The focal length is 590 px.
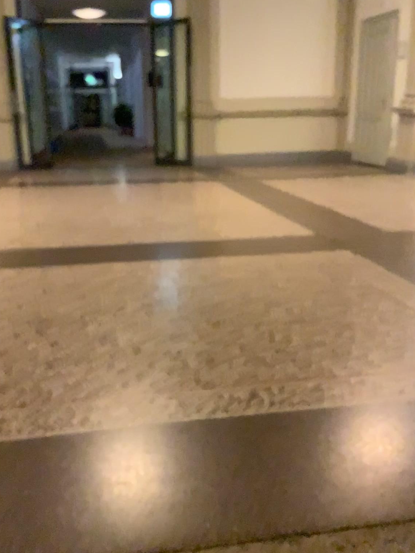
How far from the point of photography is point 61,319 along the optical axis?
2.63 m

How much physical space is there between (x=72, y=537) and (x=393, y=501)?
0.75 metres

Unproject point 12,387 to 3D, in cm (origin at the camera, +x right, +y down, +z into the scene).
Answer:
(-67, 38, 200)

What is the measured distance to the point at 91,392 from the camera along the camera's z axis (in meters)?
1.96

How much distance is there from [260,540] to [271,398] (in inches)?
26.2

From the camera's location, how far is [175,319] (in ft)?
8.58

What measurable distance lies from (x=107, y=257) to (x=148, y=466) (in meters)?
2.28

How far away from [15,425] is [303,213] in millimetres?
3608

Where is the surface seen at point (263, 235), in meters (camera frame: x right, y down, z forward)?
(0.39, -0.29, 4.24)

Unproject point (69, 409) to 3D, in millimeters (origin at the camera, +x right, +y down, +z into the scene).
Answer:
(-436, 420, 1848)

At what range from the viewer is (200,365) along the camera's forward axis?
215cm

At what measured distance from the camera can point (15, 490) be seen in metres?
1.44

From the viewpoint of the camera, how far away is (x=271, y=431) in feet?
5.62

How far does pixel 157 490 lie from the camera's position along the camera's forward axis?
1438 mm

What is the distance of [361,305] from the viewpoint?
2768 mm

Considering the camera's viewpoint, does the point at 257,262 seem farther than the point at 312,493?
Yes

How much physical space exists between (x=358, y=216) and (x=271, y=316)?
7.96 ft

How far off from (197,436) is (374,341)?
3.23 ft

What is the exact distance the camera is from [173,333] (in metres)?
2.46
